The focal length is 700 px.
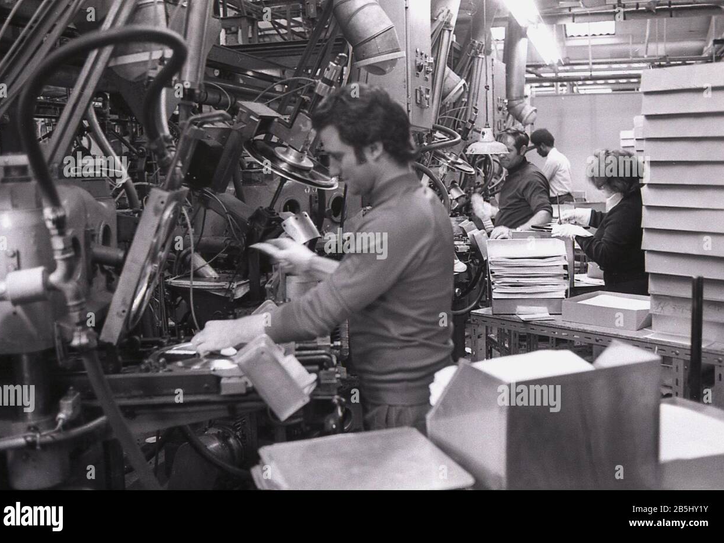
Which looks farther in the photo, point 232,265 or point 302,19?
point 302,19

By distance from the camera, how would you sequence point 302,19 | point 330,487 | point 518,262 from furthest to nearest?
1. point 302,19
2. point 518,262
3. point 330,487

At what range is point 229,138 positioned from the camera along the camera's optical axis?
2.26 m

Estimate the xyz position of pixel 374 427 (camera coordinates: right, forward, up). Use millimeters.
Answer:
(32, 1755, -392)

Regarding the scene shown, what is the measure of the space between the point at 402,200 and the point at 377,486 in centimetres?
72

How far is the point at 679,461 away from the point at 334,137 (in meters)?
1.01

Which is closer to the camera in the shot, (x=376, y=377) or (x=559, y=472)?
(x=559, y=472)

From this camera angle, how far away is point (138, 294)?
1541mm

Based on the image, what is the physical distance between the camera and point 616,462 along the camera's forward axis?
1285 millimetres

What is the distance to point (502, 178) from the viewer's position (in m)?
6.79

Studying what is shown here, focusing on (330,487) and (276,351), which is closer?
(330,487)

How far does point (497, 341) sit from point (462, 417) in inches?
96.1

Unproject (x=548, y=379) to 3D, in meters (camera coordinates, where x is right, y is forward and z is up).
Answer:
(0.32, 1.19, -0.18)

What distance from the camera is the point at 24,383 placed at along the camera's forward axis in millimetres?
1465

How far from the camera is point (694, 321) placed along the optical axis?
1.97 meters

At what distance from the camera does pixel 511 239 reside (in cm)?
316

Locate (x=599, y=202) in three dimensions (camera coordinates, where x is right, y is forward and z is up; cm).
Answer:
(319, 943, 93)

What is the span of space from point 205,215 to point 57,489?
4.10ft

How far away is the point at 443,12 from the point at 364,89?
2893mm

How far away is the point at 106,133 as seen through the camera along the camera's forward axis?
3432 millimetres

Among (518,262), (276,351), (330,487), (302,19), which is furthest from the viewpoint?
(302,19)

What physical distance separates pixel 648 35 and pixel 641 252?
21.4ft

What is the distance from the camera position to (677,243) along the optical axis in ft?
8.52
